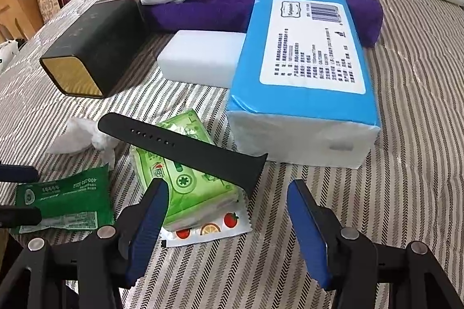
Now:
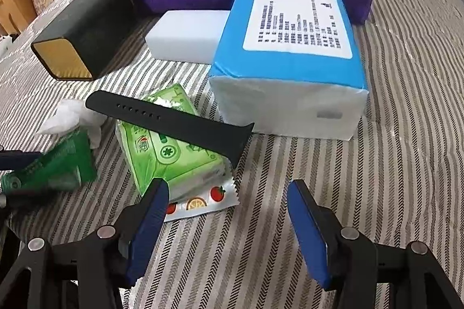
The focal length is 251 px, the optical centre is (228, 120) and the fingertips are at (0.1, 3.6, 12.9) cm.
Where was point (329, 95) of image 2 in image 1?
[342, 131]
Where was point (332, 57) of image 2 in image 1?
[346, 93]
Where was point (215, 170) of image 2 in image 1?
[229, 199]
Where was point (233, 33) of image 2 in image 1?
[249, 63]
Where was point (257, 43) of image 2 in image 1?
[273, 76]
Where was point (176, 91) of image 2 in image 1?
[190, 118]
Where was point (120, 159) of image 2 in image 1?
[133, 182]
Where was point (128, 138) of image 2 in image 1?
[143, 164]
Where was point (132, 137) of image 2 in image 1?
[146, 163]
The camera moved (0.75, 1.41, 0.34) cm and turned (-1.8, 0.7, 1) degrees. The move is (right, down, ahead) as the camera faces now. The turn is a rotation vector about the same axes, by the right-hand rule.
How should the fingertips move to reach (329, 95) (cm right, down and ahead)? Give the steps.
Same point in image 1: (342, 131)
Lens distortion: too large to triangulate
Depth by eye ≈ 12.6 cm
Right of the camera ≈ 5.4 cm
Down from the camera ≈ -1.3 cm
From the fingertips = (right, down, depth) - fingertips = (5.4, -1.3, 12.6) - (0.1, 3.6, 12.9) = (5.3, -4.9, -0.3) cm
Between the fingers? no
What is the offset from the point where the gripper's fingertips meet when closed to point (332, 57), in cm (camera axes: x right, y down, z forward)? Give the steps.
Same point in image 1: (346, 93)
Lens distortion: too large to triangulate
Depth by eye ≈ 12.8 cm
Right of the camera ≈ 5.8 cm
Down from the camera ≈ -3.5 cm
From the fingertips = (right, down, depth) - fingertips = (5.8, -3.5, 12.8) - (0.1, 3.6, 12.9) = (5.7, -7.1, -0.1) cm
Between the fingers? no
